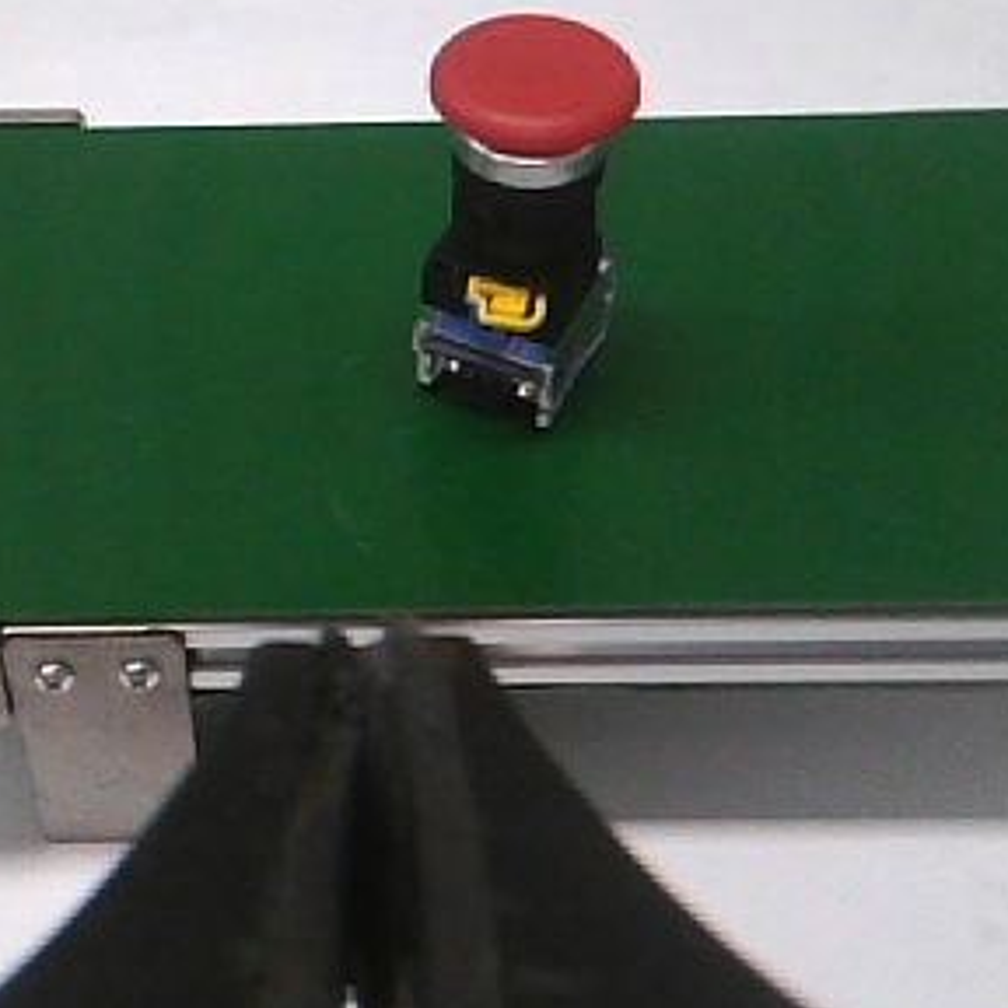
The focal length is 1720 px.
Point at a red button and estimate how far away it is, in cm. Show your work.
Position in the image: (540, 85)
Edge pixels: (432, 85), (638, 85)
Apparent size = 638 - 432 = 206 px
Real size: about 3.7 cm
Distance from the camera = focal length * real size / apparent size = 1720 * 3.7 / 206 = 30.9 cm
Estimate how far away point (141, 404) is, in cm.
35.5
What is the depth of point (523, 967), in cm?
7.2
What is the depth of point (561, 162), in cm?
30.8
